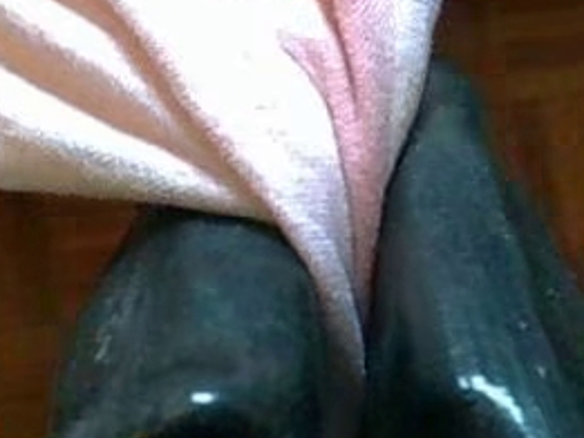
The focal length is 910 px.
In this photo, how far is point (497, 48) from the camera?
2.722 ft

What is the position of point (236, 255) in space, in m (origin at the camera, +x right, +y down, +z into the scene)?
(-0.004, 0.003, 0.061)

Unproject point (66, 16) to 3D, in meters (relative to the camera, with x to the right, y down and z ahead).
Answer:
(-0.019, -0.017, 0.072)

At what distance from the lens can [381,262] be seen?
0.064 metres

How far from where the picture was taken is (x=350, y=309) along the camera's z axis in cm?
6.6

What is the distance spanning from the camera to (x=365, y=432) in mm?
63

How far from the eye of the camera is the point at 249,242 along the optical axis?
6.3cm

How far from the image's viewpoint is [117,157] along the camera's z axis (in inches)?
2.74

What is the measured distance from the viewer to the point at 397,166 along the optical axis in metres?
0.066

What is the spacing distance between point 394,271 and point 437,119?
13mm

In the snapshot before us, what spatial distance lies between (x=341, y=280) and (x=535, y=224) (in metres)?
0.014

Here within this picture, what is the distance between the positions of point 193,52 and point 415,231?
22 mm

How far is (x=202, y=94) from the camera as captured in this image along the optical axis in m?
0.067

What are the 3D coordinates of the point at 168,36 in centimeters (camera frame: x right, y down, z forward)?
(-1.0, -1.4, 6.8)

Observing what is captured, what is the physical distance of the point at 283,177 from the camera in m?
0.065
